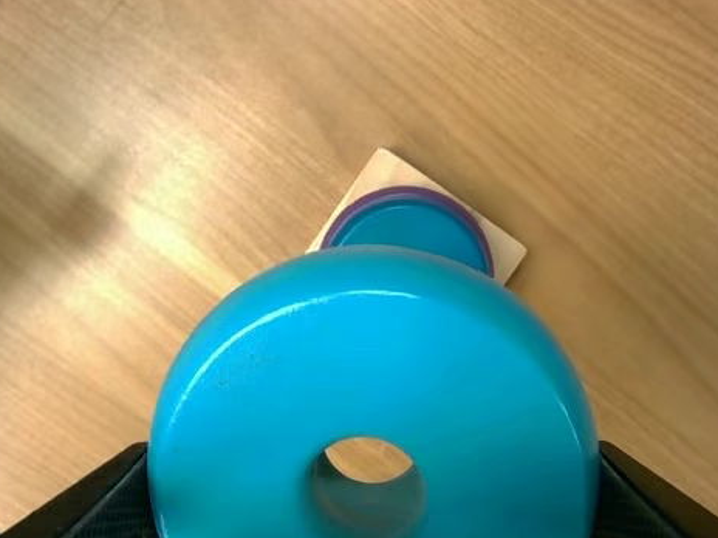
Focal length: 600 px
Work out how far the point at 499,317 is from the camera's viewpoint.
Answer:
approximately 7.5 cm
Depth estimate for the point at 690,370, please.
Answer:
approximately 29.9 cm
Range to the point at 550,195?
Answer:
approximately 29.1 cm
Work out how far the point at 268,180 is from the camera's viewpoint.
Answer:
approximately 29.5 cm
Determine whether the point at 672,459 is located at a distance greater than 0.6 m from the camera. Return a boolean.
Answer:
false
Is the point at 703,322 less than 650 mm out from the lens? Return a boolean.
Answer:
true
